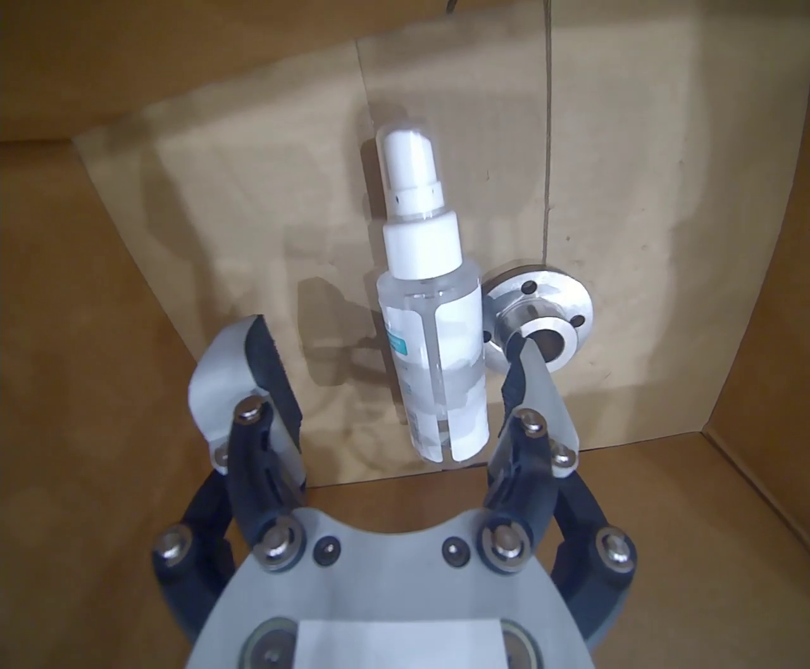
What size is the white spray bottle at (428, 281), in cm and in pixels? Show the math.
Physical span: about 13.0 cm
Edges: (420, 128), (438, 461)
Apparent span = sqrt((438 - 420)^2 + (461 - 128)^2) = 333 px
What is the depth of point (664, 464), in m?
0.174
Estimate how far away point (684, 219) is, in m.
0.122
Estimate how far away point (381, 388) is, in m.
0.169
